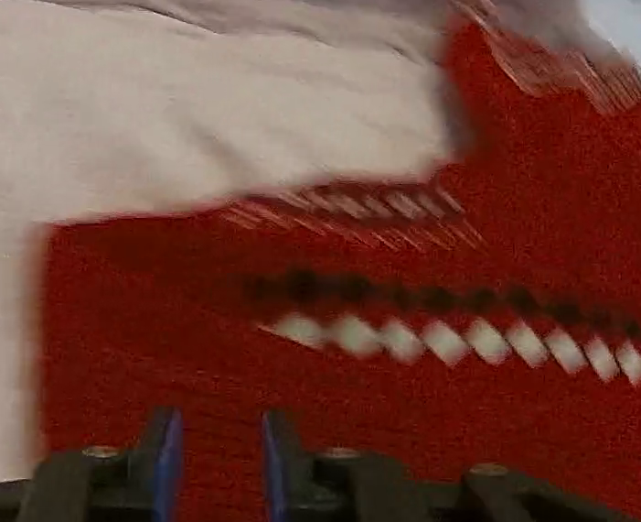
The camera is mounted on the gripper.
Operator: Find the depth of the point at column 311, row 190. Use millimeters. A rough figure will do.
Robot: about 284 millimetres
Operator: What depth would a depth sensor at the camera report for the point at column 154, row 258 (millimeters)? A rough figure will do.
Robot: about 240 millimetres
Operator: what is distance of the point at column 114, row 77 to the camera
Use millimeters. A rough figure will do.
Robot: about 301 millimetres
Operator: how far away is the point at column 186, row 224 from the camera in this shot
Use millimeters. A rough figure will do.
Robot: about 250 millimetres
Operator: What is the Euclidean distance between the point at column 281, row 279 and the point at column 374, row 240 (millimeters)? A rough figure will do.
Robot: about 47 millimetres
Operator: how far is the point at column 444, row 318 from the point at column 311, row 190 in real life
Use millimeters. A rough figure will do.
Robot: about 77 millimetres
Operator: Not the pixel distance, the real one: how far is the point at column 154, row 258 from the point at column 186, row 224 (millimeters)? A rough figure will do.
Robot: about 19 millimetres
